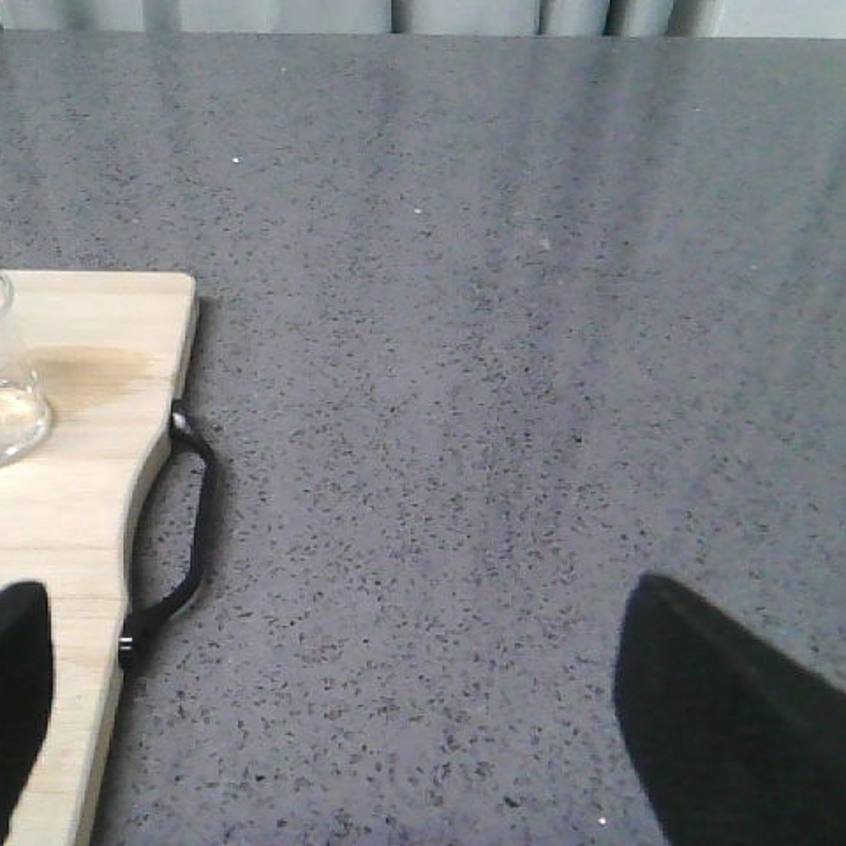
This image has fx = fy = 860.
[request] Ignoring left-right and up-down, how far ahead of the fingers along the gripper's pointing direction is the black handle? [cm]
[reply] approximately 13.7 centimeters
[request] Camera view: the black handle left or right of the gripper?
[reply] left
